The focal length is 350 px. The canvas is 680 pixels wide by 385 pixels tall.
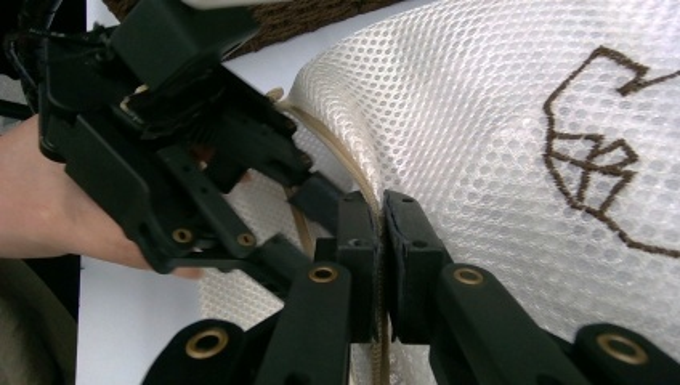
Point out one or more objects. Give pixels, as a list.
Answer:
- mesh bag [497, 145]

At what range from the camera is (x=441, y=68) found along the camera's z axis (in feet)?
0.54

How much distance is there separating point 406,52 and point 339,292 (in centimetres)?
14.2

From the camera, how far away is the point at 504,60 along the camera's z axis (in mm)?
149

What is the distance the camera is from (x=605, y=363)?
0.05 meters

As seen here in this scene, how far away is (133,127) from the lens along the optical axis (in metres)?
0.12

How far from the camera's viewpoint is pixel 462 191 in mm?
144

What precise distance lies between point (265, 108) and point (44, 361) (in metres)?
0.30

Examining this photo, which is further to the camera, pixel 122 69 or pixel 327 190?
pixel 327 190

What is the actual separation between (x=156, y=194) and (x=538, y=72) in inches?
5.91

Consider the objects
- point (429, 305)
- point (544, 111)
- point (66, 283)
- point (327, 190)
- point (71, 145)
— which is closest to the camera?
point (429, 305)

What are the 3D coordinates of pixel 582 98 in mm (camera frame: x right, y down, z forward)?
(96, -37, 136)

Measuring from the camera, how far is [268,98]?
0.18m

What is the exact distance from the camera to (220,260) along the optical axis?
0.12 metres

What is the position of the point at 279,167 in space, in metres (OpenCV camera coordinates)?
(-0.029, -0.013, 0.175)

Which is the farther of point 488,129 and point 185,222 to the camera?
point 488,129

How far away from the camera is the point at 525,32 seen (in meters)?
0.14

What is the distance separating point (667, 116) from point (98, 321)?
0.29 metres
